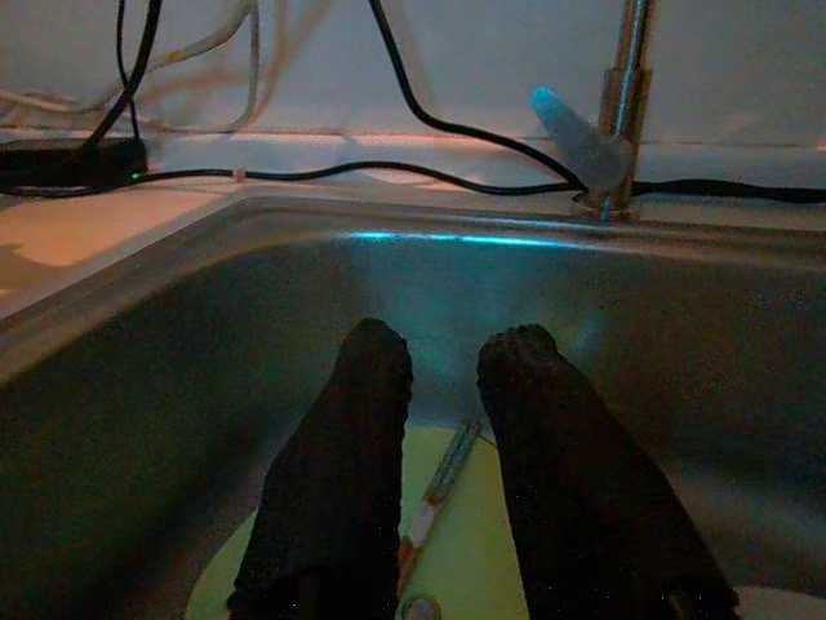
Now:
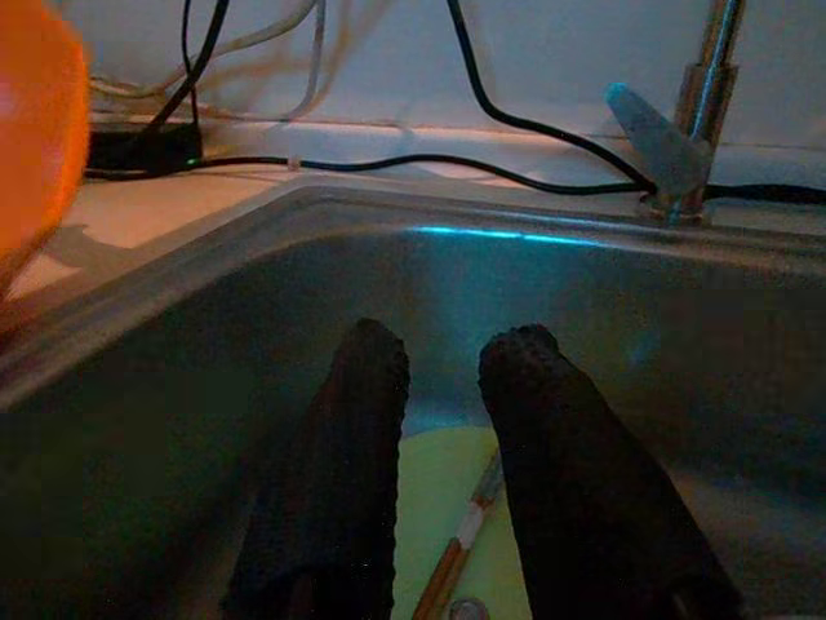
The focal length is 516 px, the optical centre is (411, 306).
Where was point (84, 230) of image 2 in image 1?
[18, 250]
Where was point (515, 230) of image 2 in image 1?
[455, 232]
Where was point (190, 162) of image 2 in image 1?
[134, 176]
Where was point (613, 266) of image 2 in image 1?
[550, 263]
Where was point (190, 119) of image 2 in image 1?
[131, 134]
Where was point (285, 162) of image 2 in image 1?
[230, 173]
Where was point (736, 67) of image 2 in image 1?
[650, 71]
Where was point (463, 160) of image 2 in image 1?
[407, 166]
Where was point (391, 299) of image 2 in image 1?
[338, 305]
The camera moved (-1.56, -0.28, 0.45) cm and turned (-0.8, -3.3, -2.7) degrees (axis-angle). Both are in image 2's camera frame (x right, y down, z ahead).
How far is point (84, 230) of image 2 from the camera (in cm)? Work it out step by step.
Match in image 1: (18, 250)
Lens distortion: small
Corrected for the turn = (18, 250) rotated by (0.8, 3.3, 2.7) degrees = (65, 228)
Shift in x = 65 - 84 = -19 px
Pixels from centre = 65 - 411 = -346 px
Depth = (focal length * move right - pixels from centre * move ahead) / shift = (516 * (-1.56) - (-346) * 0.45) / (-19) = (-804.96 - (-155.7)) / (-19) = -649.26 / (-19) = 34.2 cm
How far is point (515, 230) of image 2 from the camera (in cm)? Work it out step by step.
Match in image 1: (455, 232)
Lens distortion: small
Corrected for the turn = (455, 232) rotated by (0.8, 3.3, 2.7) degrees = (489, 227)
Shift in x = 489 - 515 = -26 px
Pixels from centre = 489 - 411 = 78 px
Depth = (focal length * move right - pixels from centre * move ahead) / shift = (516 * (-1.56) - 78 * 0.45) / (-26) = (-804.96 - 35.1) / (-26) = -840.06 / (-26) = 32.3 cm
